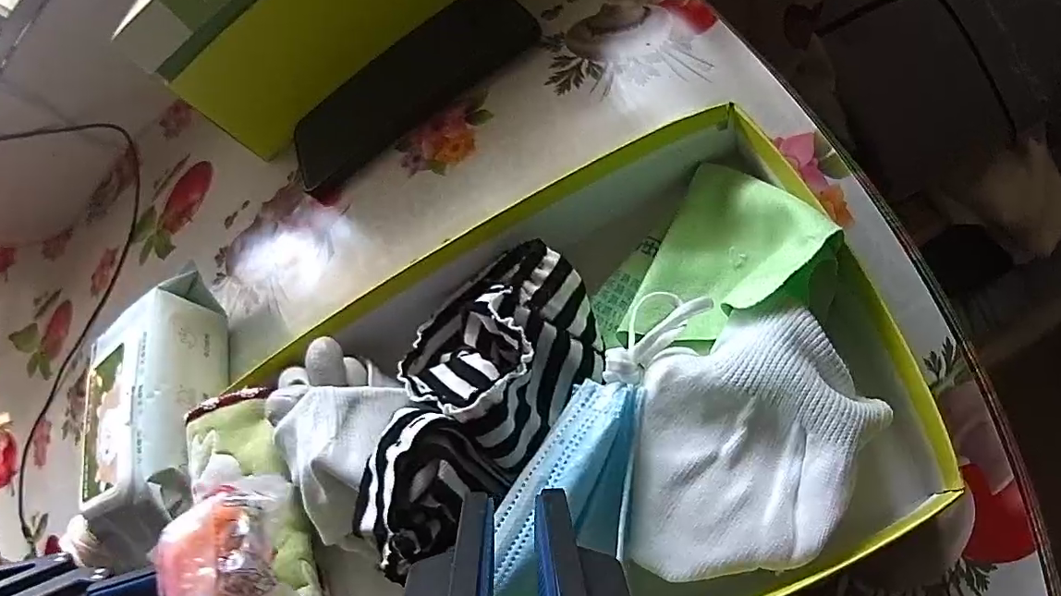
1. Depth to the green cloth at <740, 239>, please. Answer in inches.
7.4
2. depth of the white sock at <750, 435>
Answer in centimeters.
14.6
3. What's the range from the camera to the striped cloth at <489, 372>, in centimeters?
17.8
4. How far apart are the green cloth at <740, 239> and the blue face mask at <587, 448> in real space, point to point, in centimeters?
9.7
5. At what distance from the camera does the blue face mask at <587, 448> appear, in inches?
6.1
